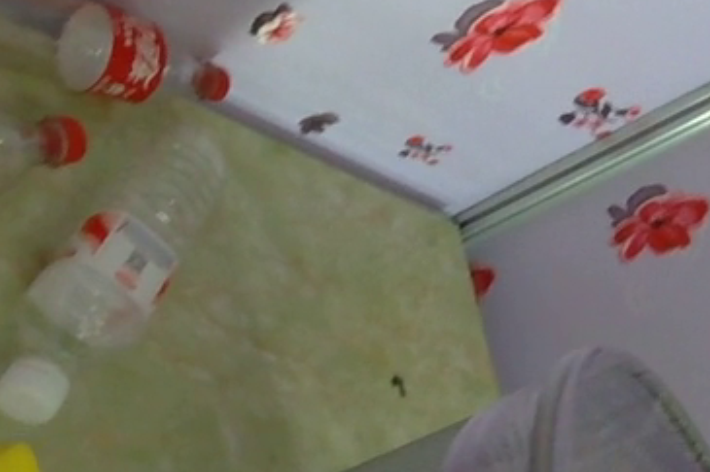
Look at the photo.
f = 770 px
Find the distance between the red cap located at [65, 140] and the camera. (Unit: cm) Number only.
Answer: 46.2
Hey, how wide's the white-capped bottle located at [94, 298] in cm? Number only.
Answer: 6.1
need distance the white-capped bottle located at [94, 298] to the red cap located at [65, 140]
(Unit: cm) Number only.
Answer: 10.5
